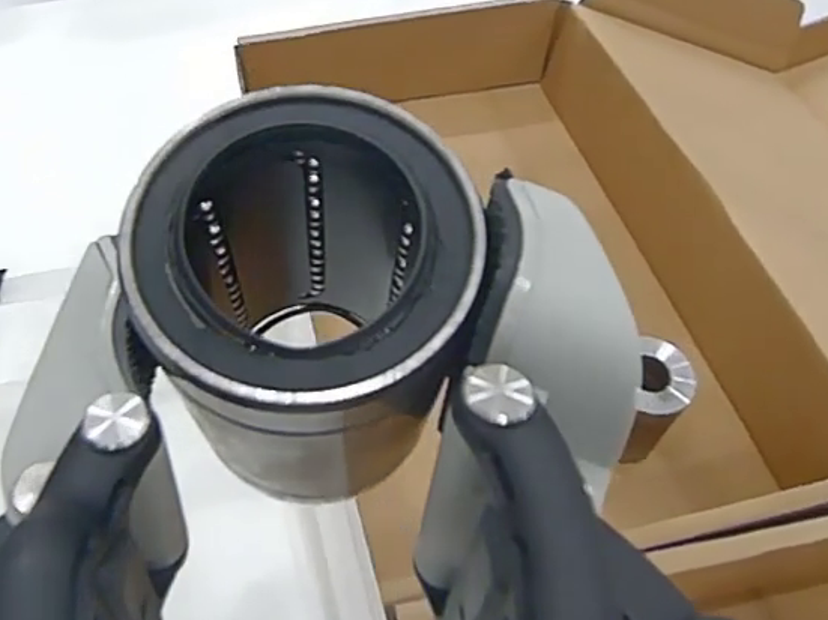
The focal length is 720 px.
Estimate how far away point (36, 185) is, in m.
0.453
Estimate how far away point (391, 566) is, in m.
0.301
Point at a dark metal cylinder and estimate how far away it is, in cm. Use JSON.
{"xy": [301, 248], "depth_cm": 13.9}
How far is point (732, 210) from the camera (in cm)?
33.6
